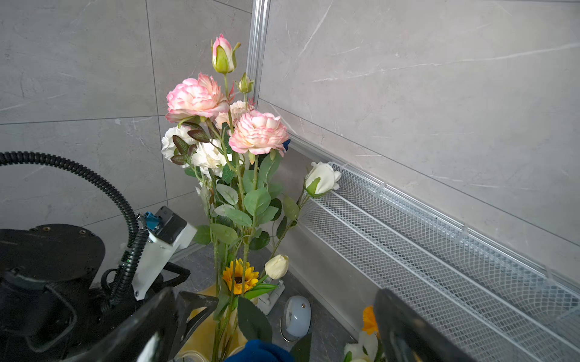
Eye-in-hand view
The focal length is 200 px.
the spot at pixel x=150, y=270/the spot at pixel x=253, y=42 closer to camera: the spot at pixel x=150, y=270
depth at the spot at pixel x=297, y=62: 53.4cm
estimated 3D distance, the spot at pixel x=158, y=175 to the spot at pixel x=297, y=62: 48.7cm
the spot at pixel x=330, y=180 camera range: 33.2cm
foreground pick, the spot at pixel x=67, y=85 vs the spot at pixel x=158, y=175: the spot at pixel x=67, y=85
